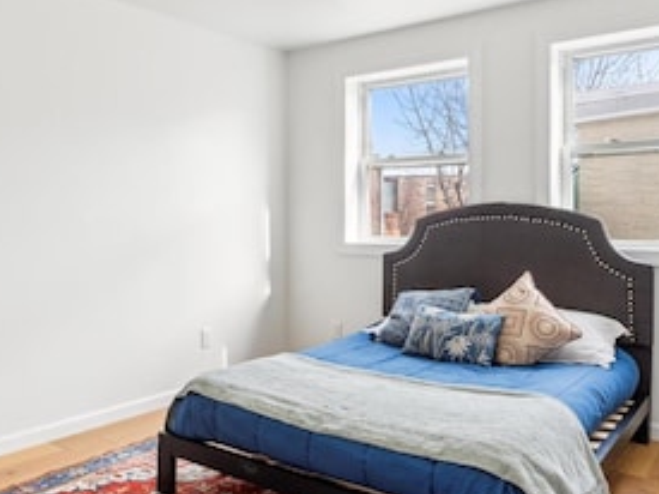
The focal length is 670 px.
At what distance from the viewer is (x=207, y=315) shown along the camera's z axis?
14.6 ft

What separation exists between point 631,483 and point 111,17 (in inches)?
141

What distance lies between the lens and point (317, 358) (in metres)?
3.31

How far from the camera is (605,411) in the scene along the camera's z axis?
295 centimetres

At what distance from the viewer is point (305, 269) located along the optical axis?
16.6ft

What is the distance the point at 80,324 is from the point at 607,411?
2.65m

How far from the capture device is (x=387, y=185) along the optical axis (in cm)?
485

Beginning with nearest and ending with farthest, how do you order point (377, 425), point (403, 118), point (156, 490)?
point (377, 425) → point (156, 490) → point (403, 118)

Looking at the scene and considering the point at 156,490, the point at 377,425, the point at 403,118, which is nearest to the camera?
the point at 377,425

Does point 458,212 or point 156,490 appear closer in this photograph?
point 156,490

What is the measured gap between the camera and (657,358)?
3723 mm

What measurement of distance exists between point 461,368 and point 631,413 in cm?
85

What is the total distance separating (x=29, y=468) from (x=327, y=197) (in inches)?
107

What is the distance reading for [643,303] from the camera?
366cm

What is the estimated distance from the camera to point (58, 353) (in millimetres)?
3519

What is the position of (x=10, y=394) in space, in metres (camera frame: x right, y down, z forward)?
(-1.63, 0.75, 3.30)

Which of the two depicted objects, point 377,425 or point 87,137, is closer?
point 377,425

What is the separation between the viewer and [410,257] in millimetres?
4329

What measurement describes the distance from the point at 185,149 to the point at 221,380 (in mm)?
1923

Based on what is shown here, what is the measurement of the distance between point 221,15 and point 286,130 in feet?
3.91

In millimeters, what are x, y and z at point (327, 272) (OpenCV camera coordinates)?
(-42, 176, 4960)

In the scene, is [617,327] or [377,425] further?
[617,327]

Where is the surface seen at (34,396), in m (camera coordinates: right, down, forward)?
(-1.56, 0.78, 3.42)
